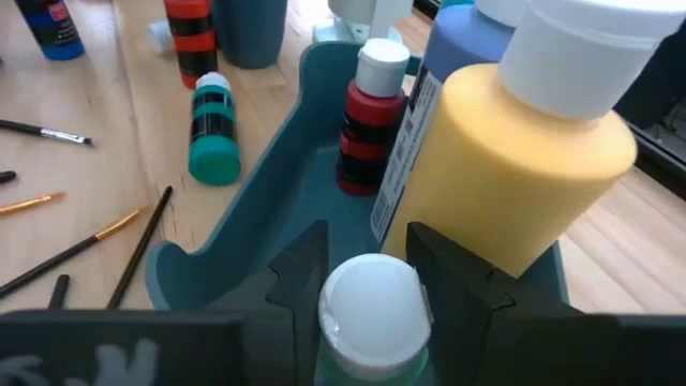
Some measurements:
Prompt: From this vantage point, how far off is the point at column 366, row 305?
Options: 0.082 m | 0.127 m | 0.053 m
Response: 0.082 m

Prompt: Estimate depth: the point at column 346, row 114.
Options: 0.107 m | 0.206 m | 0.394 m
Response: 0.206 m

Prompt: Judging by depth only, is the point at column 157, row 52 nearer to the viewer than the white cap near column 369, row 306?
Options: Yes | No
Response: No

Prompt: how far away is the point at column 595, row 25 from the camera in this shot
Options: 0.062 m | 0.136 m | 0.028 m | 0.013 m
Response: 0.062 m

